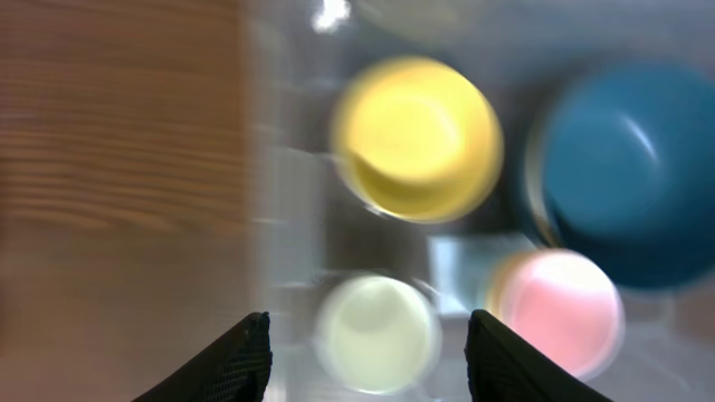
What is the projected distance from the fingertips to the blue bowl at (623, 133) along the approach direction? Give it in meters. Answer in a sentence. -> The fingertips would draw level with the blue bowl at (623, 133) after a forward move of 0.241 m.
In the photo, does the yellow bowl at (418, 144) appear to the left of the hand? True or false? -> False
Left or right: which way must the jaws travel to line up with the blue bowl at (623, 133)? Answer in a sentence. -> Relative to my fingers, the blue bowl at (623, 133) is on my right.
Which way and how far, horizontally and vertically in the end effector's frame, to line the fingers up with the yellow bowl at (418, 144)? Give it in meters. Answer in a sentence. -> To center the yellow bowl at (418, 144) on the tool axis, the gripper moves 0.050 m to the right and 0.022 m down.
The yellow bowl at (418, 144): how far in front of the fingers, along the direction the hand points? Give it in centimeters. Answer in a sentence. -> Along where the gripper points, the separation between its tips and the yellow bowl at (418, 144) is 23.4 cm.
